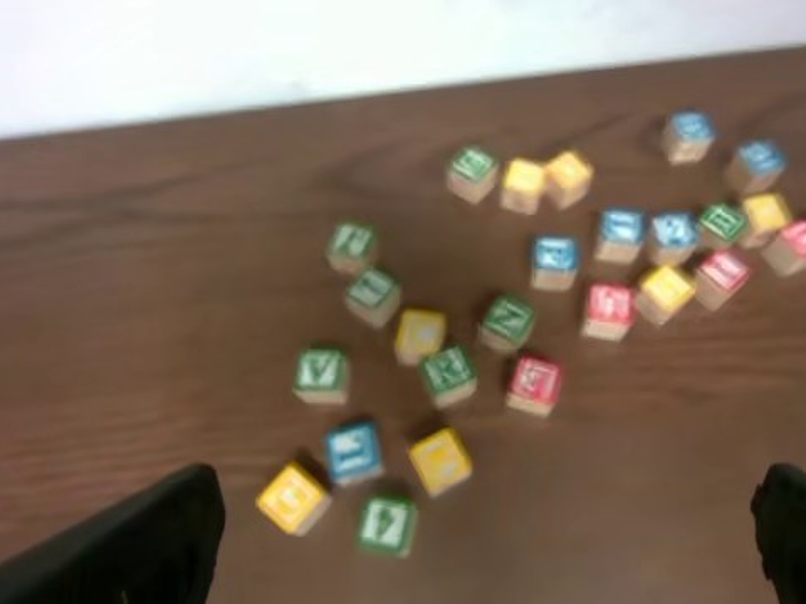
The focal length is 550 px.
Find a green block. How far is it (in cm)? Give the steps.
Location: (387, 522)
Endpoints: (362, 518), (416, 530)
Size in pixels = sqrt((416 - 362)^2 + (530 - 518)^2) = 55 px
True size: about 3.5 cm
Depth = focal length * true size / size in pixels = 550 * 3.5 / 55 = 35.0 cm
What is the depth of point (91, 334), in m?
0.419
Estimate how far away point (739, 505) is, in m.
0.376
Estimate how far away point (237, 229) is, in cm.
46.6
